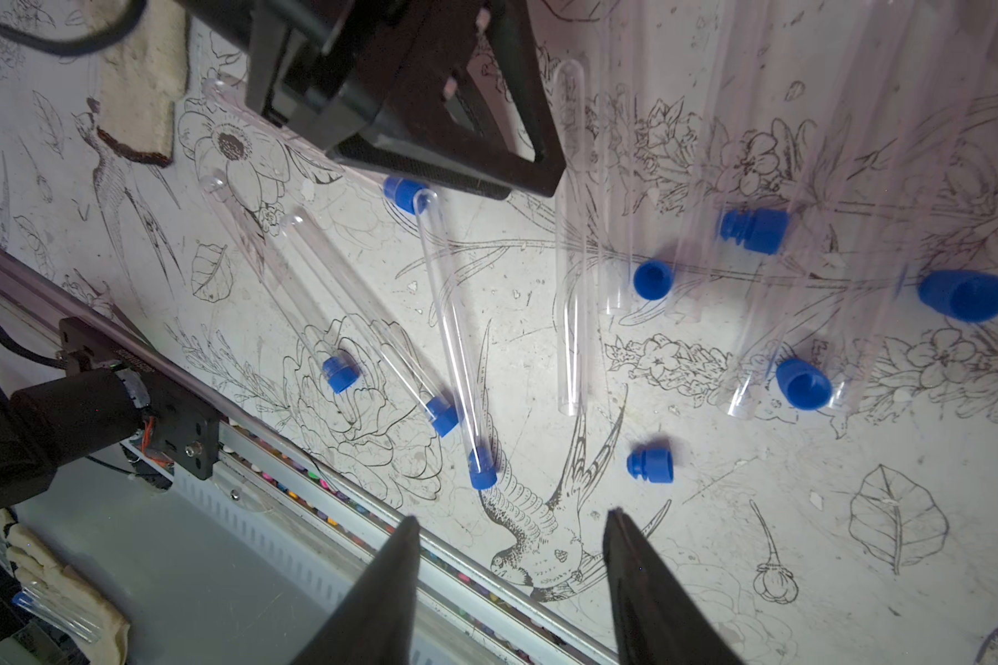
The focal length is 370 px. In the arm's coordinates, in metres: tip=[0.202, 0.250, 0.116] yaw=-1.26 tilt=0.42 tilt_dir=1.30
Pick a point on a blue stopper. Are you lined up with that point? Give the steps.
Blue stopper: pixel (806, 386)
Spot straight below the gripper: (590, 381)
Offset right in the picture ~ 0.085 m
Offset up in the picture ~ 0.017 m
Picture right, in the arm's axes = (cos(yaw), sin(yaw)) = (cos(-1.26), sin(-1.26)) = (0.306, -0.952)
Picture up, in the arm's axes = (-sin(yaw), cos(yaw)) = (0.952, 0.306)
Move = offset right * picture right + offset up * picture up = 0.085 * (0.306, -0.952) + 0.017 * (0.952, 0.306) = (0.042, -0.076) m
Goal = tip + move = (0.202, 0.250) + (0.042, -0.076) = (0.244, 0.174) m
Length of the move = sqrt(0.042**2 + (-0.076)**2) = 0.087 m
Lined up (within 0.02 m)? 0.087 >= 0.02, so no
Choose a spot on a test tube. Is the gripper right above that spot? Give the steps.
Test tube: pixel (569, 79)
Spot straight below the gripper: (590, 381)
Offset right in the picture ~ -0.017 m
Offset up in the picture ~ 0.131 m
Picture right, in the arm's axes = (cos(yaw), sin(yaw)) = (cos(-1.26), sin(-1.26)) = (0.306, -0.952)
Picture up, in the arm's axes = (-sin(yaw), cos(yaw)) = (0.952, 0.306)
Move = offset right * picture right + offset up * picture up = -0.017 * (0.306, -0.952) + 0.131 * (0.952, 0.306) = (0.120, 0.056) m
Goal = tip + move = (0.202, 0.250) + (0.120, 0.056) = (0.322, 0.306) m
Length of the move = sqrt(0.120**2 + 0.056**2) = 0.132 m
Lined up (within 0.02 m)? 0.132 >= 0.02, so no
